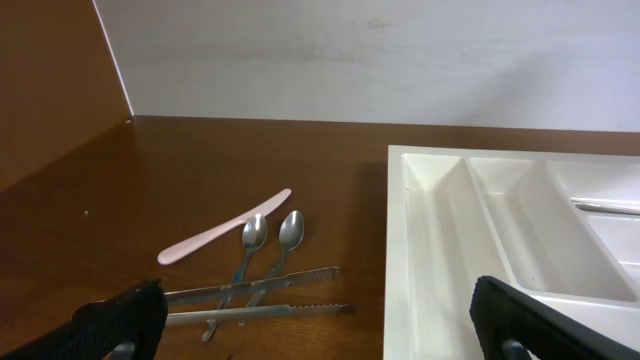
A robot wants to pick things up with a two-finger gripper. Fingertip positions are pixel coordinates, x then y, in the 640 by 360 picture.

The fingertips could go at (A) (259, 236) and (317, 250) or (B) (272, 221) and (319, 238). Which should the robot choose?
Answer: B

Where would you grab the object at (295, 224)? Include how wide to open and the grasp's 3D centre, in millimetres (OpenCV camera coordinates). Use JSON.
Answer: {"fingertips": [[275, 227], [310, 236]], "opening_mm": 43, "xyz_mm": [-31, 56, 359]}

